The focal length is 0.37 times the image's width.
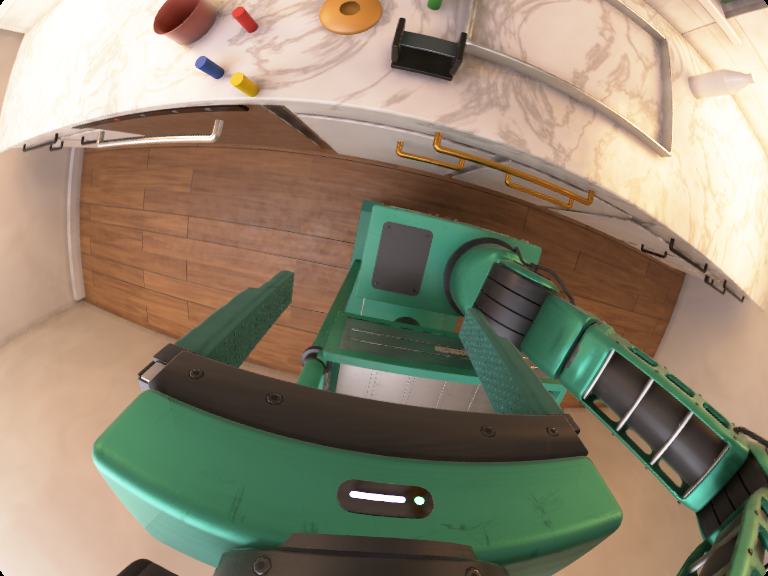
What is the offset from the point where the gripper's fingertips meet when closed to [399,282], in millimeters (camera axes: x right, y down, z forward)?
(37, -24, 409)

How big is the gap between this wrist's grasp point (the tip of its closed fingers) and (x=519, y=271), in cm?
26.2

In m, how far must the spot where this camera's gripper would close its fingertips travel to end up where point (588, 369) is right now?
0.265

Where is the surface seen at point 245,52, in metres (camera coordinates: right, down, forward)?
(-0.248, -0.421, 0.349)

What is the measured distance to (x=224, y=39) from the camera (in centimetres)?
33.5

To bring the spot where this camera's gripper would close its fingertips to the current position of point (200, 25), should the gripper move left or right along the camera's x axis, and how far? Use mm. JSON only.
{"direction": "left", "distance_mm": 339}

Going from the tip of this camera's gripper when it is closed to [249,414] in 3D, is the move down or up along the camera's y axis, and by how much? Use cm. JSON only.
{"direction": "down", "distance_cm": 1.8}

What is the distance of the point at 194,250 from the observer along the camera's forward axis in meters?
1.376

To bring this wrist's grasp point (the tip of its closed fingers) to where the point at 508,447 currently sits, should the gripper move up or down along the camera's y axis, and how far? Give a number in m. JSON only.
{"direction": "down", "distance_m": 0.030}

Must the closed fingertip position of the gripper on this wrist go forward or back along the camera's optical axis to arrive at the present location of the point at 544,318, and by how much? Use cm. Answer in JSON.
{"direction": "forward", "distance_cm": 14.1}

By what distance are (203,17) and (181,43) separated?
7.5cm

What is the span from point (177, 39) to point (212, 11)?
8.6cm

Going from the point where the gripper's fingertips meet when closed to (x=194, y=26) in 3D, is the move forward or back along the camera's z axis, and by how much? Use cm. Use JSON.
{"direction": "forward", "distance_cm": 7.7}

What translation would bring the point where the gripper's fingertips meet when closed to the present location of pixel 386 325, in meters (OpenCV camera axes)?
(0.008, 0.062, 0.361)

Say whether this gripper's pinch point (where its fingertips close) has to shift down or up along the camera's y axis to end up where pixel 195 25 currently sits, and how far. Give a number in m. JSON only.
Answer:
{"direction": "up", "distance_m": 0.495}

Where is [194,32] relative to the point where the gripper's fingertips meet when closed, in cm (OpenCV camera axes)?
(-35.3, -49.3, 9.2)

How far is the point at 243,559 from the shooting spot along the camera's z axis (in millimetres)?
27

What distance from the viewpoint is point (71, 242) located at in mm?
1242

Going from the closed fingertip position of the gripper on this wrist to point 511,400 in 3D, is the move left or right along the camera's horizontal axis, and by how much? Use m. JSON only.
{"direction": "right", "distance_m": 0.063}

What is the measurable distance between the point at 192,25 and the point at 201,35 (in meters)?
0.041
